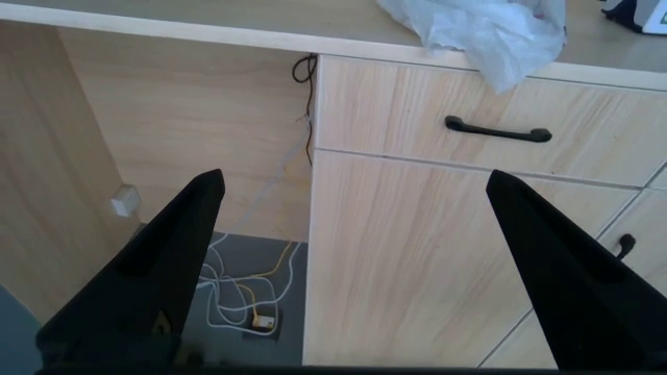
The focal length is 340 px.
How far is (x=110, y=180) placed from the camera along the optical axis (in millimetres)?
1118

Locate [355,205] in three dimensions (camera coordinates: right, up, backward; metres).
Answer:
(0.032, -0.018, -0.525)

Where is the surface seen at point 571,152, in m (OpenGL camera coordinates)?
(0.300, 0.052, -0.433)

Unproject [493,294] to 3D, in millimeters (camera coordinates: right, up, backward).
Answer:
(300, -190, -648)

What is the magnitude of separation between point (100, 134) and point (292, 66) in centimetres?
65.3

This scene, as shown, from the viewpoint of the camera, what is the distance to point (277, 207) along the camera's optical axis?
1.195 m

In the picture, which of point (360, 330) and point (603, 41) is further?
point (360, 330)

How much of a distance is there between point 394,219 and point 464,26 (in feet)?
0.965

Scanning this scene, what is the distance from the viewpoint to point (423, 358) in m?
0.856

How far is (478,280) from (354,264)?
0.748 ft

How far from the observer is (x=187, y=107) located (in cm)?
95.9

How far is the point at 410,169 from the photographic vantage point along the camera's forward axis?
1.545ft

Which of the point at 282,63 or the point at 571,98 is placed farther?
the point at 282,63

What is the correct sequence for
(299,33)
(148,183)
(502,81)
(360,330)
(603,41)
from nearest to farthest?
(502,81) < (299,33) < (603,41) < (360,330) < (148,183)

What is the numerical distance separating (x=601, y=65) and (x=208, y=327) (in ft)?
3.734

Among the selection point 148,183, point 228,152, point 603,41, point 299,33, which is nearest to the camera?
point 299,33

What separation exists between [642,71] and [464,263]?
0.357 metres

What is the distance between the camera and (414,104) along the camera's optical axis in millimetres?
409

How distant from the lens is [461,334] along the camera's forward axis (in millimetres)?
760

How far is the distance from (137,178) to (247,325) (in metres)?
0.622

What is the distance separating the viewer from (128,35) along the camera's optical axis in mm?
839

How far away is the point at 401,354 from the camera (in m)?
0.850

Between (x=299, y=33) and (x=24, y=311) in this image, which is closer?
(x=299, y=33)
